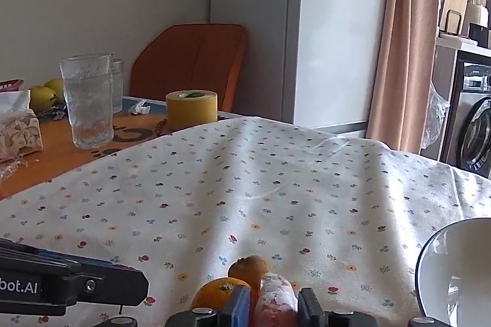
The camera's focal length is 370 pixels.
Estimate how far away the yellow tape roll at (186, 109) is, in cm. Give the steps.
Physical span ≈ 7.7 cm
Edges: (166, 111), (217, 109)
Apparent span = sqrt((217 - 166)^2 + (111 - 109)^2) = 51 px
Depth = focal length * physical span / apparent span = 370 * 7.7 / 51 = 55.9 cm
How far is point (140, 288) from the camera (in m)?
0.170
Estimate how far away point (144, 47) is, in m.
1.218
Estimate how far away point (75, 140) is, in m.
0.463
